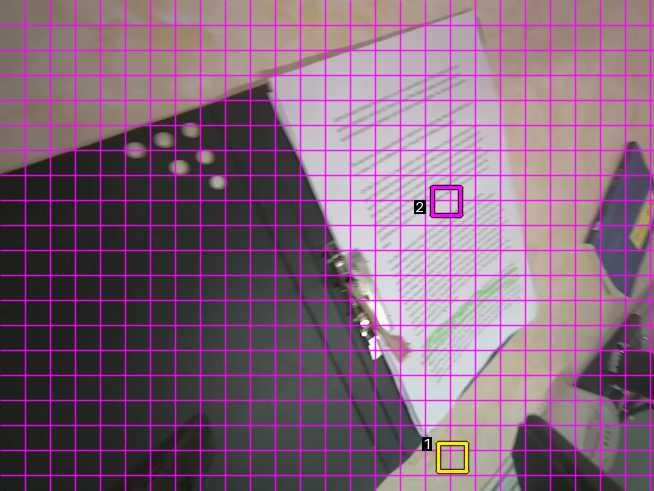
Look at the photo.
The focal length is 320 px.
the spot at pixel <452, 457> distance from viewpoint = 31.5cm.
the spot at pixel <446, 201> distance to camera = 28.1cm.
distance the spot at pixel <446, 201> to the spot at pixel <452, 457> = 24.8cm.
